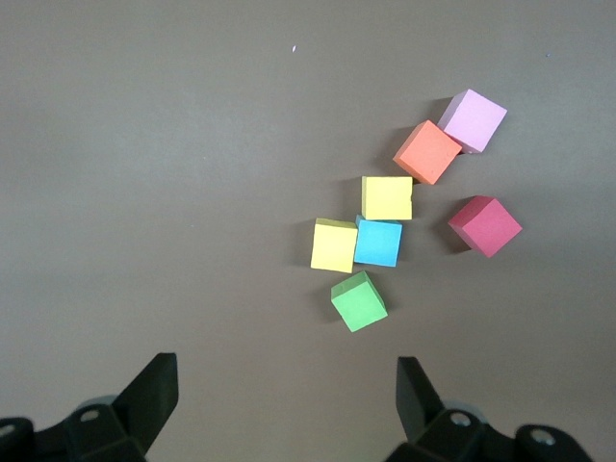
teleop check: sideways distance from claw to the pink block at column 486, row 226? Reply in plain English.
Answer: 0.252 m right, roughly.
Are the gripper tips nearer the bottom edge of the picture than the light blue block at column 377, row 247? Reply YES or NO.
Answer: YES.
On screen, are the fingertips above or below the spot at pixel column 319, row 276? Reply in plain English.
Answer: In the shot, the fingertips are below the spot at pixel column 319, row 276.
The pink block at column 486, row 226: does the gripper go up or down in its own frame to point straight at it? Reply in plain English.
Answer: Move up.
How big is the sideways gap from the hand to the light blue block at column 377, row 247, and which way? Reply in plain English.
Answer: 0.103 m right, approximately.
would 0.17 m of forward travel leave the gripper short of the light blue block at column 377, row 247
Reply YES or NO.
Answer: YES
